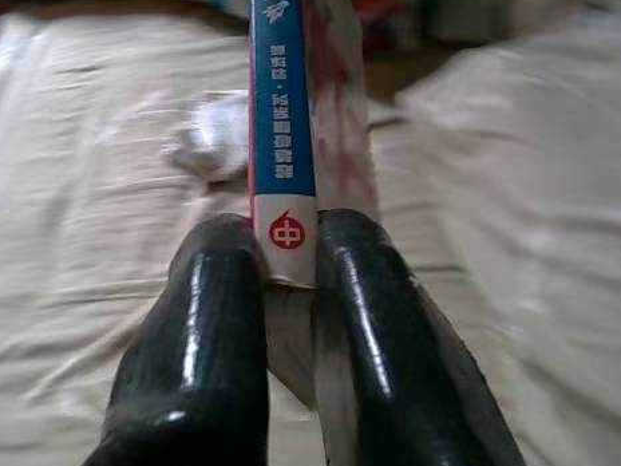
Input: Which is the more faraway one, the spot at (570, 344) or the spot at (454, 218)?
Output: The spot at (454, 218).
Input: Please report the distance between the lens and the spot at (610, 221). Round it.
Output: Approximately 14 inches.
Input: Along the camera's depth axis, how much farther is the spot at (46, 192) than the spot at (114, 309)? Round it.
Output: Approximately 5 inches.
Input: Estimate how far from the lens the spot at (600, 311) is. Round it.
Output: Approximately 13 inches.
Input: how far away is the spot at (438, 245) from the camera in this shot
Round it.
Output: Approximately 20 inches.
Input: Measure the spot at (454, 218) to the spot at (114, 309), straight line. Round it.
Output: Approximately 13 inches.
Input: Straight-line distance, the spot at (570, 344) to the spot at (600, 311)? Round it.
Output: Approximately 1 inch.
